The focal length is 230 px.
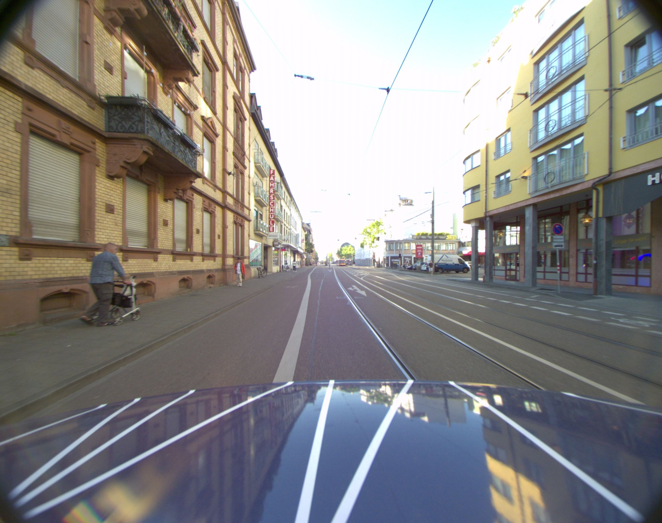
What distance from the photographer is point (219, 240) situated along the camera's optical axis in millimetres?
12938

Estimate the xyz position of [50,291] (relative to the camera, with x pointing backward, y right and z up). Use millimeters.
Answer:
(-4818, -5838, -573)

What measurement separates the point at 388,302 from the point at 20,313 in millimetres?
9843

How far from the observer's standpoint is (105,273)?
490cm

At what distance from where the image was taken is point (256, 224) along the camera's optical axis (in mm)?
20212

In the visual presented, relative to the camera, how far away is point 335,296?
11.3m

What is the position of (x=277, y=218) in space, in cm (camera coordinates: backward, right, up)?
(-2795, -655, 547)

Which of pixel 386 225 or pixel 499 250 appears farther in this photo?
pixel 386 225

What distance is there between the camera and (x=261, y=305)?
9.18m

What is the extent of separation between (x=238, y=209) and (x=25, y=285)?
38.2ft

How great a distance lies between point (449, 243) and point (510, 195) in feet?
133

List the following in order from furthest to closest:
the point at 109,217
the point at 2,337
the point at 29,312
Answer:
the point at 109,217 → the point at 29,312 → the point at 2,337

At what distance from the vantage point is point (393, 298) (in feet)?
35.8

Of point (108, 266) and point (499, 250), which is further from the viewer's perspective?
point (499, 250)

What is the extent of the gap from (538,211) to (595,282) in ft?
17.0

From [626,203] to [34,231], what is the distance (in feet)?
61.3

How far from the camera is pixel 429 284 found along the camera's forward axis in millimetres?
18427

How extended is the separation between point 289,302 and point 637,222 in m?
17.0

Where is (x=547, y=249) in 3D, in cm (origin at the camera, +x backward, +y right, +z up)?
(-1563, 1449, 98)

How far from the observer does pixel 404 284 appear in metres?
18.3

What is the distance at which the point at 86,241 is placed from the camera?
5605 mm

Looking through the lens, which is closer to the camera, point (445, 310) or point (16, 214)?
point (16, 214)

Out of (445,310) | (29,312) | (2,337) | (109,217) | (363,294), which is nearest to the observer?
(2,337)
